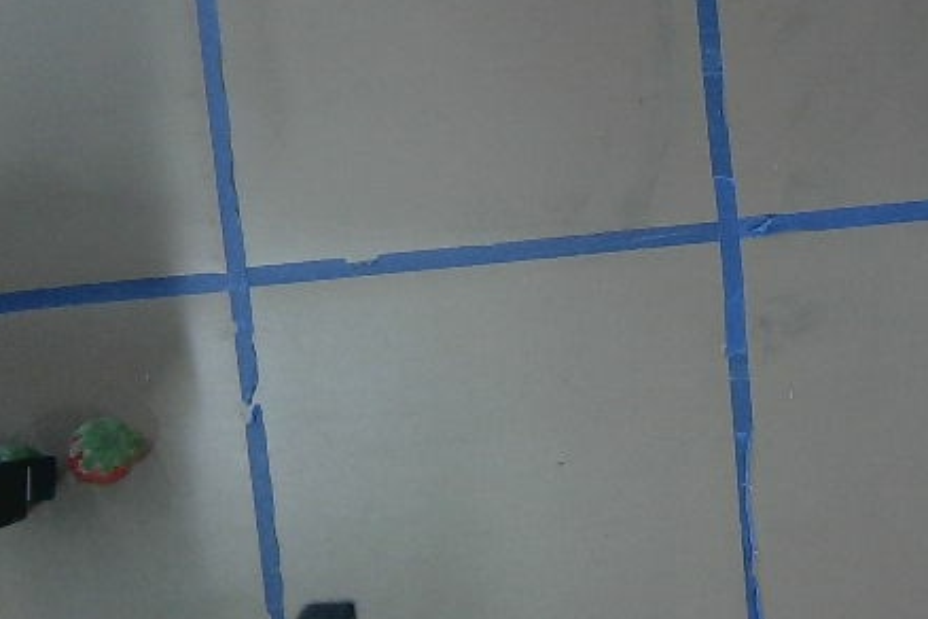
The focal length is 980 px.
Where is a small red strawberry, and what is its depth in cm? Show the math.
Pixel: (104, 448)
Endpoints: (77, 428), (128, 474)
Span in the image = sqrt((128 - 77)^2 + (474 - 428)^2) = 69 px
Actual span: about 3.2 cm
Depth = focal length * actual span / span in the image = 980 * 3.2 / 69 = 45.4 cm
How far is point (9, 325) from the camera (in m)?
0.488
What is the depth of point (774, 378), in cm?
49.0
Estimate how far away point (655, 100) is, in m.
0.479
